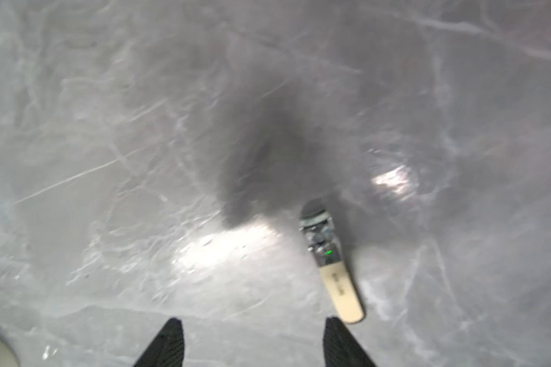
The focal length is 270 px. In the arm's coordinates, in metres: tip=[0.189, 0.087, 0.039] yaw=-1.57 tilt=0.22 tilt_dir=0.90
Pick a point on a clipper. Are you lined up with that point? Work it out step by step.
Clipper: at (332, 270)
Where the gripper would land: (255, 269)
Offset right in the picture ≈ 0.035 m
Offset up in the picture ≈ 0.004 m
Picture right, in the arm's axes = (cos(yaw), sin(yaw)) = (cos(-1.57), sin(-1.57)) = (0.001, -1.000)
Picture up, in the arm's axes = (-sin(yaw), cos(yaw)) = (1.000, 0.001)
Move = offset right × picture right + offset up × picture up = 0.035 × (0.001, -1.000) + 0.004 × (1.000, 0.001) = (0.004, -0.035) m
Target = tip + move = (0.189, 0.087) + (0.004, -0.035) = (0.193, 0.052) m
Distance to move = √(0.004² + (-0.035)²) = 0.035 m
Lined up (within 0.02 m)? 0.035 ≥ 0.02, so no
